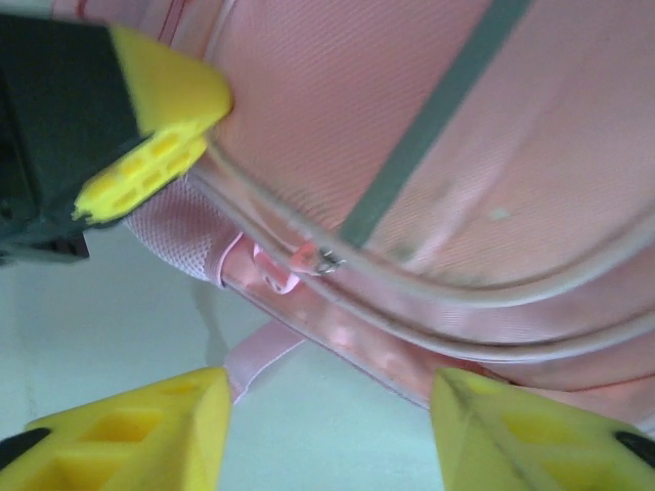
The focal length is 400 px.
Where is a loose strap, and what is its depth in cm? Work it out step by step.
Pixel: (268, 358)
Endpoints: (242, 341), (266, 367)
Span in pixels = √((266 − 242)² + (367 − 341)²) = 35 px
Physical span ≈ 2.5 cm
Depth = focal length × physical span / span in pixels = 400 × 2.5 / 35 = 28.6 cm
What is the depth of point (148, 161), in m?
0.131
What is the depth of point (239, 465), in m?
0.282
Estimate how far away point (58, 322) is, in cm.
37.5
